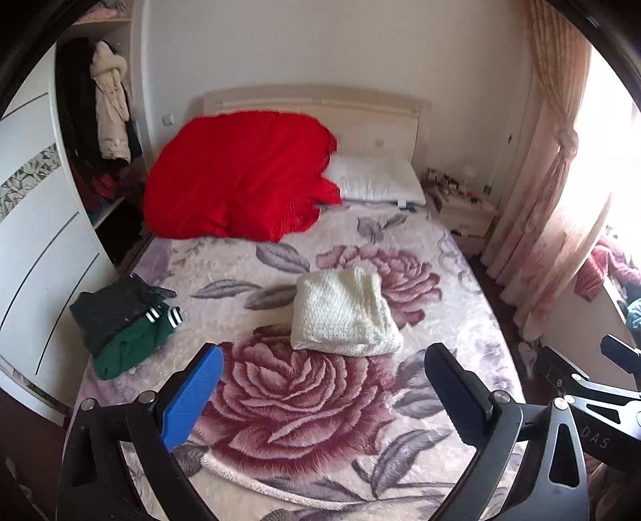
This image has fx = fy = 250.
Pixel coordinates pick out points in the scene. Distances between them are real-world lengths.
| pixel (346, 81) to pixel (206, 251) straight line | 43.9 in |
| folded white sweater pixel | (345, 313) |
